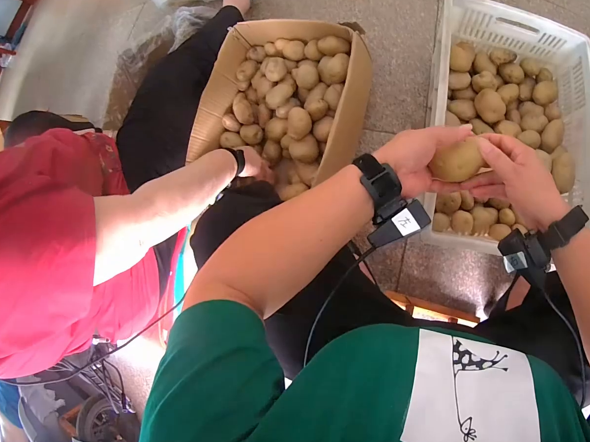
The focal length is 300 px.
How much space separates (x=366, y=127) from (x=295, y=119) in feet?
0.695

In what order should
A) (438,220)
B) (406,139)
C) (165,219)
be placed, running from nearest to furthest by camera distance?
(406,139), (165,219), (438,220)

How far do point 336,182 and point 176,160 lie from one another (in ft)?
1.385

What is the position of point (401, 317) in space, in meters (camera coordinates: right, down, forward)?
(0.158, 0.148, 0.423)

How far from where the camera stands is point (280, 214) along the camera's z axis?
0.986 ft

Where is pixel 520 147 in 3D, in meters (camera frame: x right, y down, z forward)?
(0.249, -0.092, 0.266)

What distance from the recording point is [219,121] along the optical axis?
2.246 feet

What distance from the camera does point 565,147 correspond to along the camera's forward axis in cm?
40.3

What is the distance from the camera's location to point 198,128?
0.629m

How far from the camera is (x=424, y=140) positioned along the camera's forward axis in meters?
0.293

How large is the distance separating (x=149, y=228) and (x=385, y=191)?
30.6 centimetres

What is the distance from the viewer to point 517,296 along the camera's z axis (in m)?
0.498

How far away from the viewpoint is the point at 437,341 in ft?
0.818

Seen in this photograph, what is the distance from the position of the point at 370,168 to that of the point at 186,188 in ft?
0.893

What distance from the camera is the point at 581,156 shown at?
1.156 feet

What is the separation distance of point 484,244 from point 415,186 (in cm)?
17.2

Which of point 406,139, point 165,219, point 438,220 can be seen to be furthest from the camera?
point 438,220

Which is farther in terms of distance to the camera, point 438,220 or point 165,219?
point 438,220

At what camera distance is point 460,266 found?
630 mm

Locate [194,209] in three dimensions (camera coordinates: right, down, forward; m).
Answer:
(-0.154, -0.018, 0.444)

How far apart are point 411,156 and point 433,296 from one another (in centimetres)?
47.6

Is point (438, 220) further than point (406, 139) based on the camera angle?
Yes

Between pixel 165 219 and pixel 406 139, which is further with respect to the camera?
pixel 165 219
